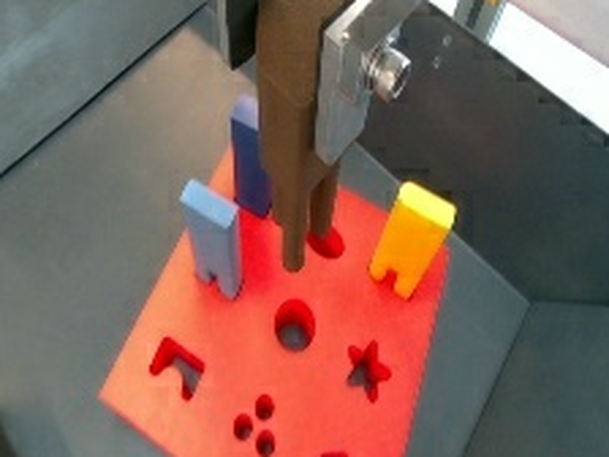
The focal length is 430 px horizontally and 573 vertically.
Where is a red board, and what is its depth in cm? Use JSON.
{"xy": [259, 422], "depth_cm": 33.4}
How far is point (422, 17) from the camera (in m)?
0.382
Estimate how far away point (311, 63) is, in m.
0.129
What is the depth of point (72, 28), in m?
0.511
